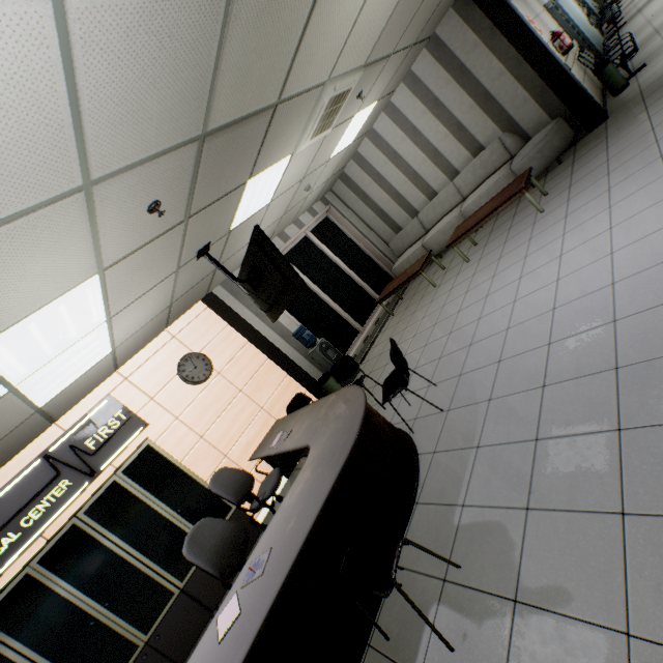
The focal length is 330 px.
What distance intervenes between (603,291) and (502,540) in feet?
7.28

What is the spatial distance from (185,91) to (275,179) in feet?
8.93

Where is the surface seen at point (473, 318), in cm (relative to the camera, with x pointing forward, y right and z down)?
(443, 190, -17)

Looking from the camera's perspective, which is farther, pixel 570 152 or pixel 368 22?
pixel 570 152

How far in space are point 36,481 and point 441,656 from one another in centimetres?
504

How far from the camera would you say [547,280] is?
3.66m

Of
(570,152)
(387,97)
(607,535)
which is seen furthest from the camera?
(387,97)

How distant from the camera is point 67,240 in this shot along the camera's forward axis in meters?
2.21

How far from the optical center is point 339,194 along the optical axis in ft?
30.4

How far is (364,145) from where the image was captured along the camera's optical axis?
8039 millimetres

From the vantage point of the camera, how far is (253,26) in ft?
7.16

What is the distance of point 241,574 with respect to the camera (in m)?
2.67

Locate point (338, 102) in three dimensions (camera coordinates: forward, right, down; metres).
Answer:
(4.39, 0.09, -3.04)

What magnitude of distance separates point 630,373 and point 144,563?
5395 millimetres

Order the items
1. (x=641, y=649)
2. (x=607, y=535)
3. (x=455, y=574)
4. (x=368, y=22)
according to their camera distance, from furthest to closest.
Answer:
(x=368, y=22)
(x=455, y=574)
(x=607, y=535)
(x=641, y=649)

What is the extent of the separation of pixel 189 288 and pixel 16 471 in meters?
3.20

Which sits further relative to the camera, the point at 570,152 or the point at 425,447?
the point at 570,152

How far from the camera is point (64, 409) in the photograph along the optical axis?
178 inches

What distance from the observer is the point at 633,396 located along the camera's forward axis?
2002 mm

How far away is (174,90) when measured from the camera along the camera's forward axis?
6.66 feet

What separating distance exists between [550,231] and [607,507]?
3.84 meters

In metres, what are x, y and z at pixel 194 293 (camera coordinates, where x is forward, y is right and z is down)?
(5.59, -2.31, -0.64)

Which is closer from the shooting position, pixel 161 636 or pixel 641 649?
pixel 641 649
